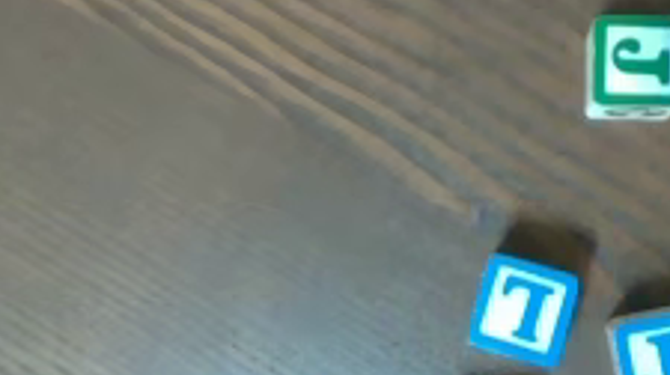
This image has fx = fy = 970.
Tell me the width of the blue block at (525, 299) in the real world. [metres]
0.031
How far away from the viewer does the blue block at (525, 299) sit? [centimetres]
31.1
